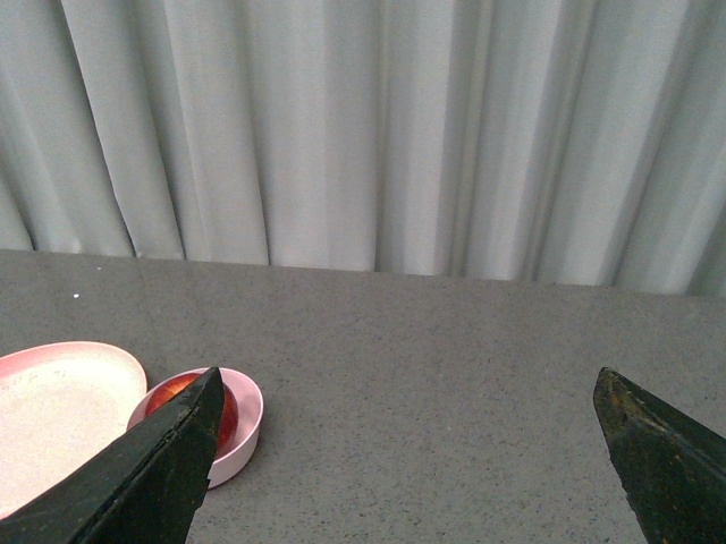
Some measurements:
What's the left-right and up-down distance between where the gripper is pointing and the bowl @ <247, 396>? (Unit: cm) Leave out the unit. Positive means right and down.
[-12.0, 24.7]
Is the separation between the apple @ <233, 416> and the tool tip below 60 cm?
yes
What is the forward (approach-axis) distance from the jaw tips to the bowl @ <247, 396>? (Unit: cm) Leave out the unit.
24.2
